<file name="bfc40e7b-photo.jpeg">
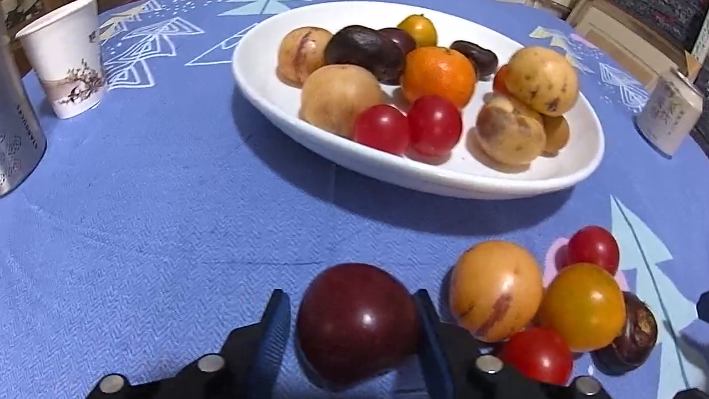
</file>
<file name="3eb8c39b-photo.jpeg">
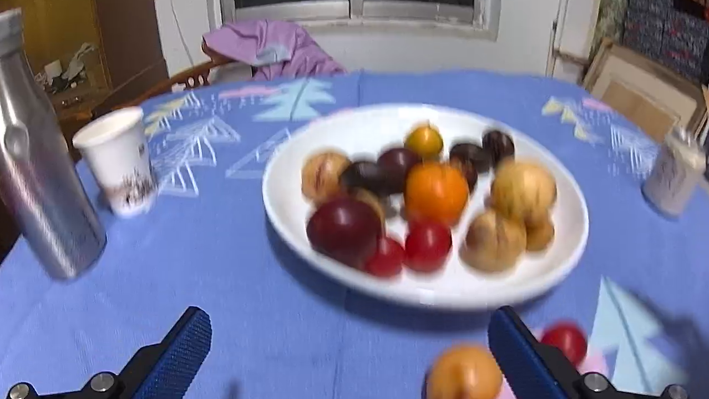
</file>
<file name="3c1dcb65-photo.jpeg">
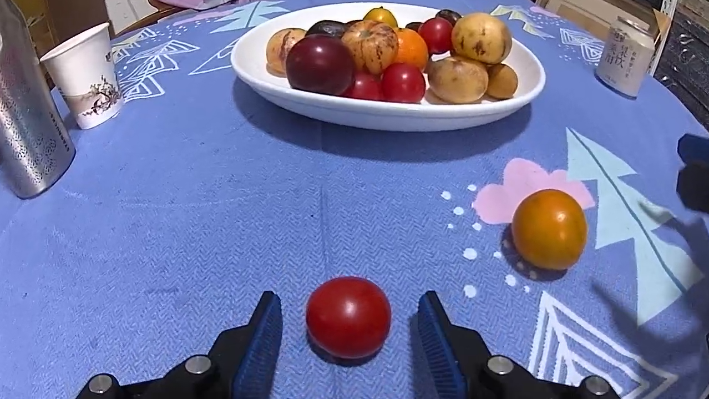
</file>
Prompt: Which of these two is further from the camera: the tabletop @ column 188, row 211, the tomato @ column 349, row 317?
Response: the tabletop

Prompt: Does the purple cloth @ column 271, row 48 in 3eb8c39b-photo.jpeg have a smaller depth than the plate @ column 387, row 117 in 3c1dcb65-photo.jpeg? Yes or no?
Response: no

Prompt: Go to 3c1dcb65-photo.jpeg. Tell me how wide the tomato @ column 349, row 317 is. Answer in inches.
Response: 1.2 inches

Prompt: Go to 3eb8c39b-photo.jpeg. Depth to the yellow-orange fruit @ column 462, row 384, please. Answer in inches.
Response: 5.5 inches

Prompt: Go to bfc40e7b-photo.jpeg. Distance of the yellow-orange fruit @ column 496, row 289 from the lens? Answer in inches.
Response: 4.4 inches

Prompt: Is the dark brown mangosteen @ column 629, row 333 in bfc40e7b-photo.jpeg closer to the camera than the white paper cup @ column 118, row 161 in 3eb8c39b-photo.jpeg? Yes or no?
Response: yes

